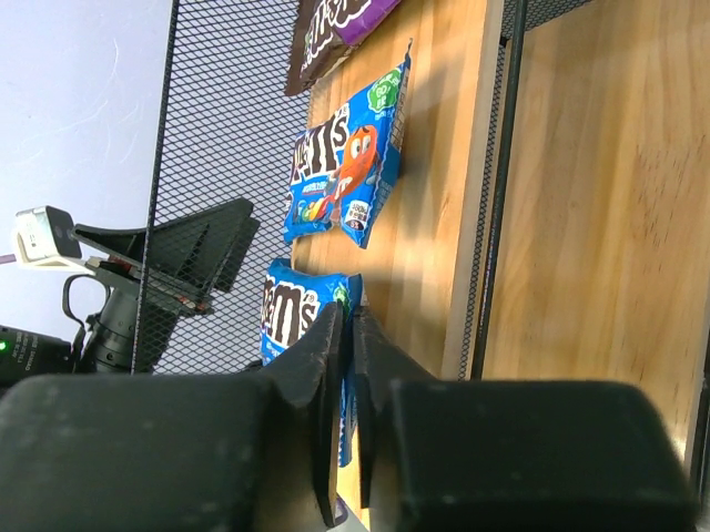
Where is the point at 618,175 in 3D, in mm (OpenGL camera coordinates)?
(148, 51, -243)

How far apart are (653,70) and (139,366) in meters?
0.392

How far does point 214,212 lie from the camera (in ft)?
1.075

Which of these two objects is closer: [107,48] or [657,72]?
[657,72]

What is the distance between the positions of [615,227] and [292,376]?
227mm

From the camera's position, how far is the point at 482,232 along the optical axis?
0.135 meters

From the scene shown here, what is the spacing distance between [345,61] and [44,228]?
0.274 metres

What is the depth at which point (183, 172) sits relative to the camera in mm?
711

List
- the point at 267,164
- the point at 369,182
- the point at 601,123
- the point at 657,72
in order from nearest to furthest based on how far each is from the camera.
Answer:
the point at 369,182 < the point at 657,72 < the point at 601,123 < the point at 267,164

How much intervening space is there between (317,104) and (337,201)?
12.3 cm

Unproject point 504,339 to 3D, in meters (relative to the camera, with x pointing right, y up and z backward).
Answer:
(0.104, -0.052, -0.305)

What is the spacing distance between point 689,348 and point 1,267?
30.34 inches

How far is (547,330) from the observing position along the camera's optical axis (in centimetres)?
27.4

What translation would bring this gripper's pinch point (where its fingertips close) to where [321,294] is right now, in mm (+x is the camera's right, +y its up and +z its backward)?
(-10, 8, -9)

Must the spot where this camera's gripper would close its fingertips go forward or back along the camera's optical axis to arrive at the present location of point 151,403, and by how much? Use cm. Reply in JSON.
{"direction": "back", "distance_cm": 11.6}

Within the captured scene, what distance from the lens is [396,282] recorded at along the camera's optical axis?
0.161 meters

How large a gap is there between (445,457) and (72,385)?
0.031 m

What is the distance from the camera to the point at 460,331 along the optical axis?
136 mm

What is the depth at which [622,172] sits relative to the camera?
241 millimetres

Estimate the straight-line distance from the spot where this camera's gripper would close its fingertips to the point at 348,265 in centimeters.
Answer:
5.0

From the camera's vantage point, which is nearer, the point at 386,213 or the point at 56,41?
the point at 386,213

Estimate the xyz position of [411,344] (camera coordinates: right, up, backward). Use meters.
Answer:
(0.019, -0.027, -0.150)

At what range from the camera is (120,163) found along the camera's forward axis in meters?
0.665

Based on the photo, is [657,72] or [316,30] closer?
[316,30]

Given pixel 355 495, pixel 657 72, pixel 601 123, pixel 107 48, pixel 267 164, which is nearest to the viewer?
pixel 355 495

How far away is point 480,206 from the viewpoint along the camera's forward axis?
0.135 m

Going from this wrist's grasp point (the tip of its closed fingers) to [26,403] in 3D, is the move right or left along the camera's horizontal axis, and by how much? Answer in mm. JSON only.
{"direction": "left", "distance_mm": 23}
